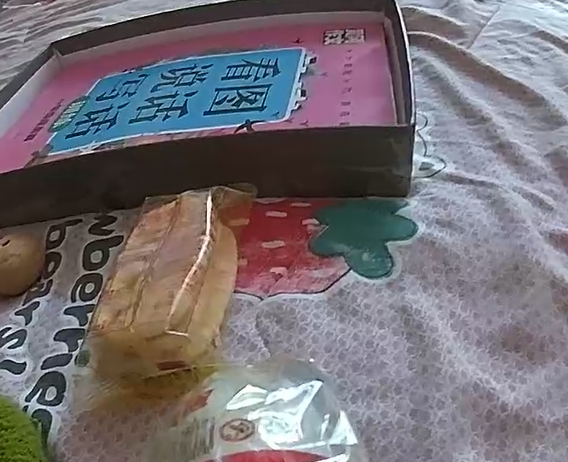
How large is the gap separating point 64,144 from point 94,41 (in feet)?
0.540

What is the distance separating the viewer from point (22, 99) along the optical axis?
373 millimetres

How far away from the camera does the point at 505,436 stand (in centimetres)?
12.3

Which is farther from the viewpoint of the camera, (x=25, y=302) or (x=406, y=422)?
(x=25, y=302)

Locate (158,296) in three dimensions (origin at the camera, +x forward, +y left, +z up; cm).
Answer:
(15.0, 3.9, -2.0)

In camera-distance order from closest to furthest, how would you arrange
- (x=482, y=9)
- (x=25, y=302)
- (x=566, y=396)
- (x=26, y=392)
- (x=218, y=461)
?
(x=218, y=461)
(x=566, y=396)
(x=26, y=392)
(x=25, y=302)
(x=482, y=9)

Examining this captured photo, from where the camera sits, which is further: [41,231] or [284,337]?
[41,231]

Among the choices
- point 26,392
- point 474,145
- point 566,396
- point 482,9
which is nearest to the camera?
point 566,396

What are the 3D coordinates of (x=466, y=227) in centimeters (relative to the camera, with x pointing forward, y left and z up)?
(19.5, -7.5, 0.4)

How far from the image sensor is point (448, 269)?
178 mm

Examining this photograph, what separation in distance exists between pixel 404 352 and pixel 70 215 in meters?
0.194

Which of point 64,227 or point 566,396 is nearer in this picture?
point 566,396

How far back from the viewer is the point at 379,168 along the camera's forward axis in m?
0.215

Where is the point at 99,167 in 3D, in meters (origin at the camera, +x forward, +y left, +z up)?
(0.234, 0.090, 0.036)

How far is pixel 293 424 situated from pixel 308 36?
343 mm

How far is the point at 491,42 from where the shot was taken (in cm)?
34.1

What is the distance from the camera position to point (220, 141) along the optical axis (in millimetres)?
218

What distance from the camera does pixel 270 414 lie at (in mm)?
92

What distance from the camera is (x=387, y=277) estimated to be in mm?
179

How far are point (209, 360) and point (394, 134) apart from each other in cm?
12.2

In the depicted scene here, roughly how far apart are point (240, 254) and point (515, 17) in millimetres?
361

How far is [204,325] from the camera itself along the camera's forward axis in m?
0.154

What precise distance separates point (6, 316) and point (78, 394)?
7.6 centimetres
